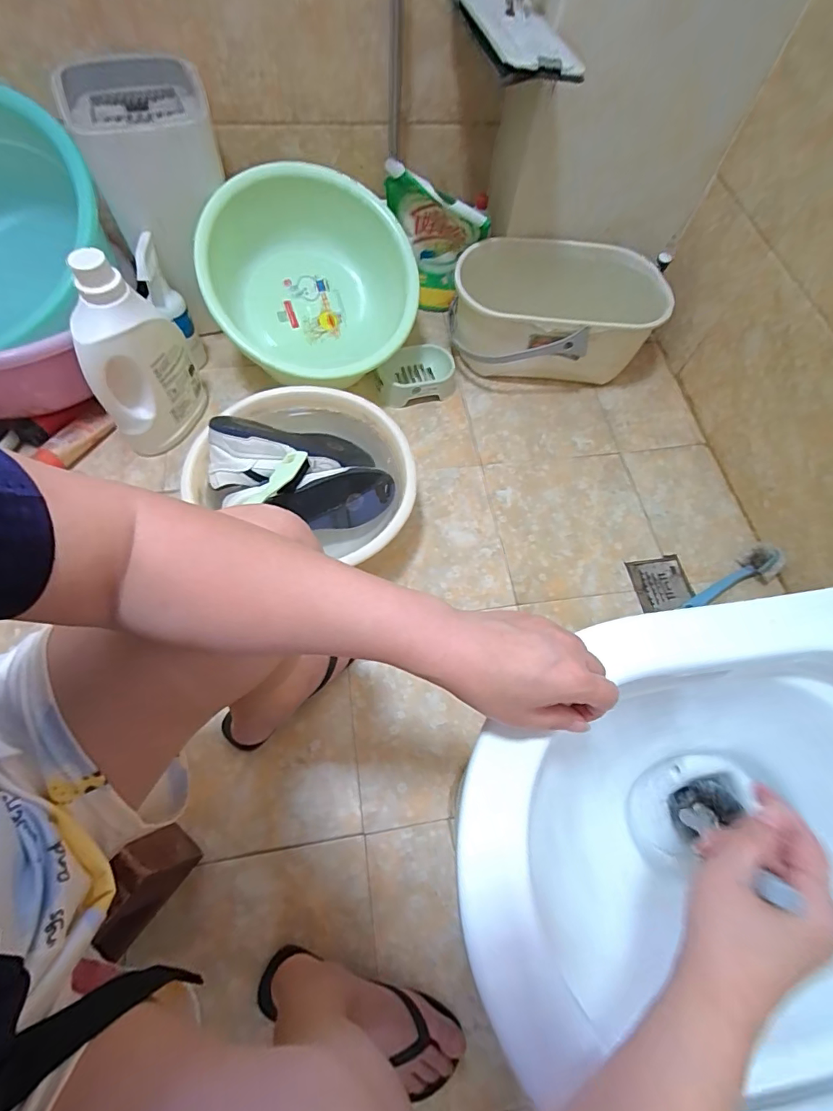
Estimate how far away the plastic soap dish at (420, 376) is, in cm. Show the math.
Edge pixels: (376, 375), (455, 375)
Actual span ≈ 16.5 cm
Span in the image = 455 − 376 = 79 px
Focal length ≈ 470 px
Depth = focal length × actual span ÷ span in the image = 470 × 16.5 ÷ 79 = 98.2 cm
